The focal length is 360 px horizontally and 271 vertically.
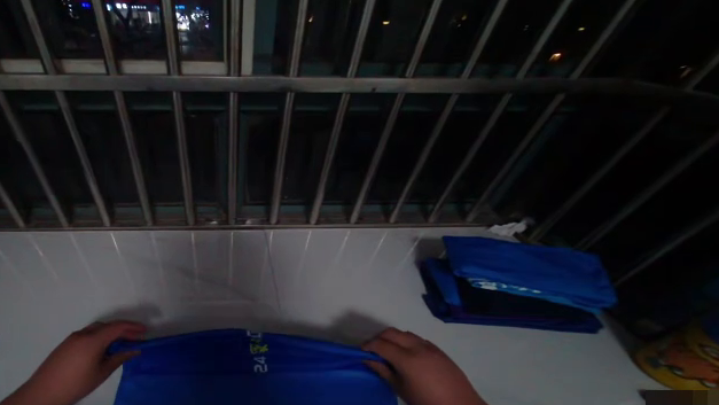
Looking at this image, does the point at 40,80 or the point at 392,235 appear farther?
the point at 392,235

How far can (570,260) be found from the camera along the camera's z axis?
2.583ft

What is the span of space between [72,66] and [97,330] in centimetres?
58.1

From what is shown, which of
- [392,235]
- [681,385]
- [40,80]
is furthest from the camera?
[392,235]

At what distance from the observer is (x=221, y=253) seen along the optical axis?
0.908 meters

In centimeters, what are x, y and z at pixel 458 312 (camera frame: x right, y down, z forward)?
(16.5, 26.2, 70.3)

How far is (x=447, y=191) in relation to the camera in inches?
37.77

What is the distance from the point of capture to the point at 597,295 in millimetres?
739

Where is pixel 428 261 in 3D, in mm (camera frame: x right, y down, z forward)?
(133, 167, 824)

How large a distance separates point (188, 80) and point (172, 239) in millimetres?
503

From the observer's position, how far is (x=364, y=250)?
1014mm

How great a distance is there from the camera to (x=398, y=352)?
0.457 meters

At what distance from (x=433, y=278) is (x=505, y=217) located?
0.414 m

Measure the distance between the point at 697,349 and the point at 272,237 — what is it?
747mm

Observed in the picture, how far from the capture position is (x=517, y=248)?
31.39 inches

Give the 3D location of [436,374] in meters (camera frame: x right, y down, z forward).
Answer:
(0.084, 0.265, 0.440)

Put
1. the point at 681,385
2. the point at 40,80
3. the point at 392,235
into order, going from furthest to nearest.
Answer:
the point at 392,235
the point at 681,385
the point at 40,80

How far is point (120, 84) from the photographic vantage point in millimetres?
525

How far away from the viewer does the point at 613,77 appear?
0.849 metres

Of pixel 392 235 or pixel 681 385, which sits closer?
pixel 681 385

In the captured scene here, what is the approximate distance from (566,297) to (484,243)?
16.4 centimetres

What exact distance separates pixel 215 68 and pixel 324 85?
0.192 meters
